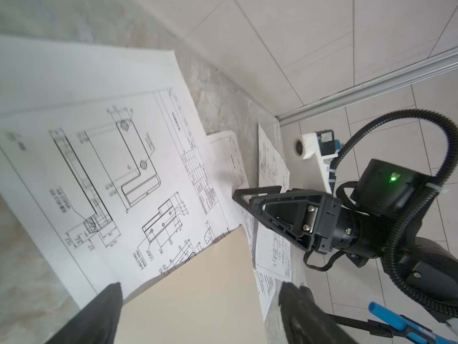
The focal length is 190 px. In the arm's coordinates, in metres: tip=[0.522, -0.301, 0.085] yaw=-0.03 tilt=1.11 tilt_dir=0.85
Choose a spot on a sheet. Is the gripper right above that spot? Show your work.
Sheet: at (76, 123)
Spot straight below the gripper: (116, 278)
Gap right in the picture ~ -0.043 m
Gap up in the picture ~ 0.096 m
Picture right, in the arm's axes = (cos(yaw), sin(yaw)) = (cos(-0.03), sin(-0.03)) = (1.000, -0.030)
Picture up, in the arm's axes = (-sin(yaw), cos(yaw)) = (0.030, 1.000)
Move = gap right * picture right + gap up * picture up = -0.043 * (1.000, -0.030) + 0.096 * (0.030, 1.000) = (-0.040, 0.097) m
Goal = tip + move = (0.522, -0.301) + (-0.040, 0.097) = (0.482, -0.204) m
Length of the move = sqrt((-0.040)**2 + 0.097**2) = 0.105 m
Lined up (within 0.02 m)? 0.105 >= 0.02, so no
